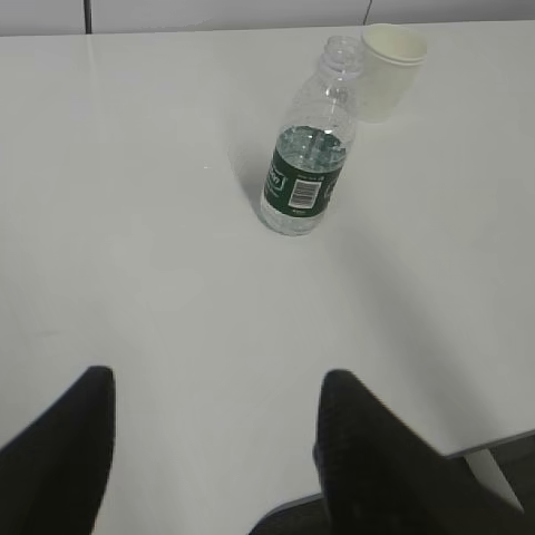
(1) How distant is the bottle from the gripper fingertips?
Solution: 11.7 inches
